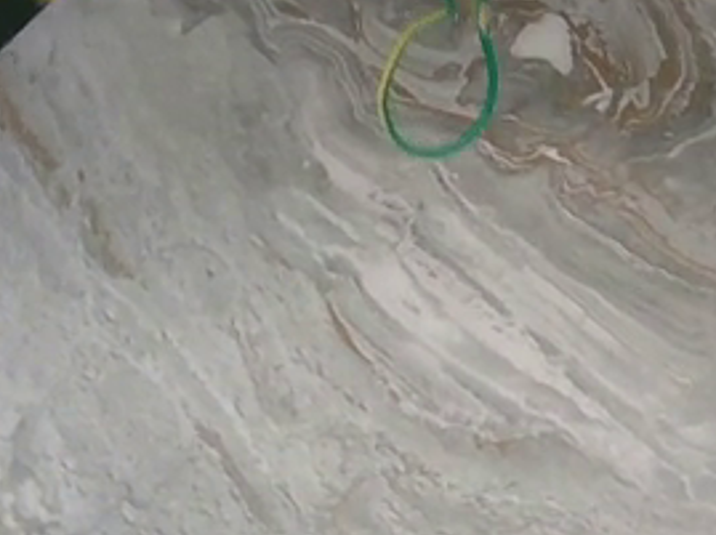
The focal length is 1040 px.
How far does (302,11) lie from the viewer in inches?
14.44

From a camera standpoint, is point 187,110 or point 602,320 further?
point 187,110

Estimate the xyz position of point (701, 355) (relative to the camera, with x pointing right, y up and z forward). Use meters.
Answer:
(0.099, -0.026, 0.289)

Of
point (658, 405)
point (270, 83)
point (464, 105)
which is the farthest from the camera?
point (270, 83)

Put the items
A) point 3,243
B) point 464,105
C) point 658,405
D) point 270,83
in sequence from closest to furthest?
point 658,405
point 464,105
point 270,83
point 3,243

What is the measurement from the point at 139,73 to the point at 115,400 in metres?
0.116

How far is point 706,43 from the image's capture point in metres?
0.304

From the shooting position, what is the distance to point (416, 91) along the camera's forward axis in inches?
13.49

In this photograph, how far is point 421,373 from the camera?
12.79 inches

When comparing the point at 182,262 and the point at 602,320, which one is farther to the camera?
the point at 182,262

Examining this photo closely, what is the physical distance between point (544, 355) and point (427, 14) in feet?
0.398

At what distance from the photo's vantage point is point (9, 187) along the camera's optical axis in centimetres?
40.5

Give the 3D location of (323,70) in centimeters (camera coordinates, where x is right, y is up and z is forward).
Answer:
(-1.1, 6.7, 35.9)

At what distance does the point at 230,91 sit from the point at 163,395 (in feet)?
0.346

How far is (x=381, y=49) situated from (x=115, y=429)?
0.155 m

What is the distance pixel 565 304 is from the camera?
309 millimetres

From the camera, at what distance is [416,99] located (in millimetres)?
342

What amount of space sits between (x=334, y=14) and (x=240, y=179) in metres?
0.065

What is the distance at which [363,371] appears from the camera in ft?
1.093

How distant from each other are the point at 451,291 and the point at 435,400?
0.111ft

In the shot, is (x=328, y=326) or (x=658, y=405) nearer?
(x=658, y=405)

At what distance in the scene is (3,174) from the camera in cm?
40.7

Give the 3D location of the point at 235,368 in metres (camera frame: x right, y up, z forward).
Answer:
(-0.038, -0.033, 0.352)
